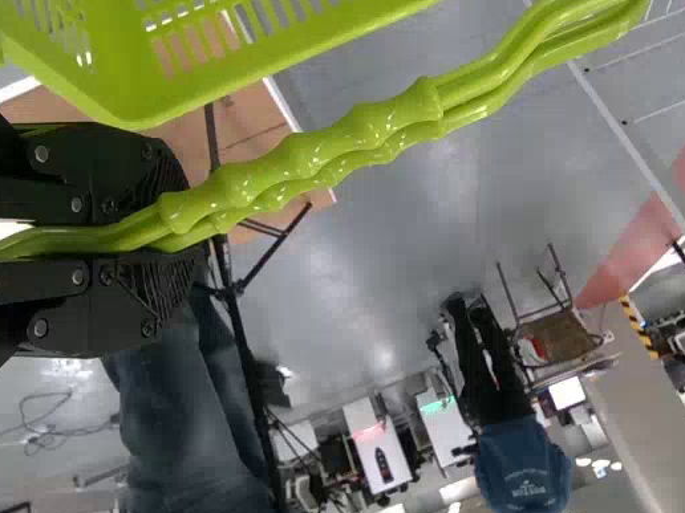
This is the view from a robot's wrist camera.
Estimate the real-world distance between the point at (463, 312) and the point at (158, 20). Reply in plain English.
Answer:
The point at (463, 312) and the point at (158, 20) are 448 centimeters apart.
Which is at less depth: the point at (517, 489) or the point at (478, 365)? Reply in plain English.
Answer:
Of the point at (478, 365) and the point at (517, 489), the one nearer the lens is the point at (517, 489).
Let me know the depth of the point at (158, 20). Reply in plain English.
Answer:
The depth of the point at (158, 20) is 37 centimeters.
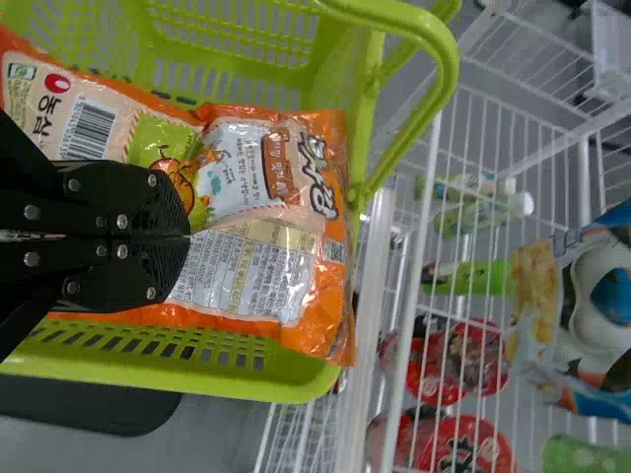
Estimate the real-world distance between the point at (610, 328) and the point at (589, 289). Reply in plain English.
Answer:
The point at (610, 328) and the point at (589, 289) are 4 centimeters apart.
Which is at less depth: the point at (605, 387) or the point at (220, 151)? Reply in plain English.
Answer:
Of the point at (220, 151) and the point at (605, 387), the one nearer the lens is the point at (220, 151).
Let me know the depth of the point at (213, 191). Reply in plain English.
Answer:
The depth of the point at (213, 191) is 20 centimeters.
